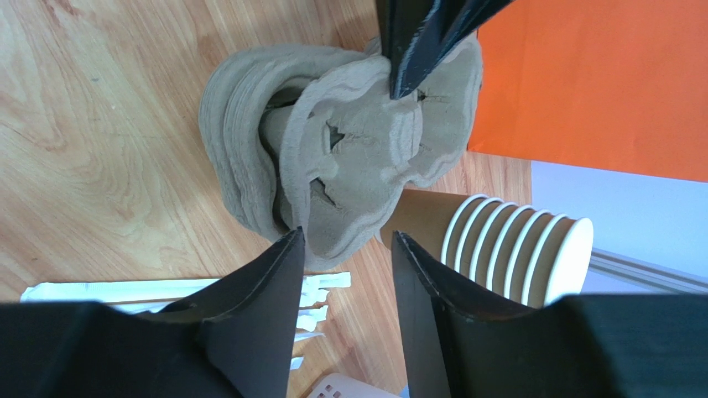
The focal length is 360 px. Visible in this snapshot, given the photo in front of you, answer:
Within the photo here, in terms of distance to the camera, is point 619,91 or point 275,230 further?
point 619,91

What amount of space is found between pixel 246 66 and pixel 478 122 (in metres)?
0.34

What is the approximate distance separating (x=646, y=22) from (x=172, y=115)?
0.39 m

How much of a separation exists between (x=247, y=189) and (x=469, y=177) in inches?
14.62

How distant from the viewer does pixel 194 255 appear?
0.24m

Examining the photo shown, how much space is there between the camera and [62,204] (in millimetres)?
185

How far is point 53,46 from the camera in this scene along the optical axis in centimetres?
17.0

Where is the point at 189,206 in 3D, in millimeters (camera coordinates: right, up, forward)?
(-104, -6, 231)

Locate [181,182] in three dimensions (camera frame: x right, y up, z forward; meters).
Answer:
(-0.106, 0.009, 0.224)

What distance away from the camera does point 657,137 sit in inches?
12.50

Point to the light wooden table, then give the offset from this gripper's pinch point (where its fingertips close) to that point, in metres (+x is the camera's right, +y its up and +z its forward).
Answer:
[100,99], offset (-0.131, 0.069, 0.037)

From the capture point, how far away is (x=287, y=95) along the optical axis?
173mm

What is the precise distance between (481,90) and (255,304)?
417 millimetres

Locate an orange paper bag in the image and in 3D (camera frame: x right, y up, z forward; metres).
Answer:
[598,83], at (0.239, 0.110, 0.340)

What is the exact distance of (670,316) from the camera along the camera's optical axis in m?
0.03

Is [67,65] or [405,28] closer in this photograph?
[405,28]

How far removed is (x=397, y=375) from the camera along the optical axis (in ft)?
1.51

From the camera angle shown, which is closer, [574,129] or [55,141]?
[55,141]

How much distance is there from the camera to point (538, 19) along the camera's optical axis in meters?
0.36
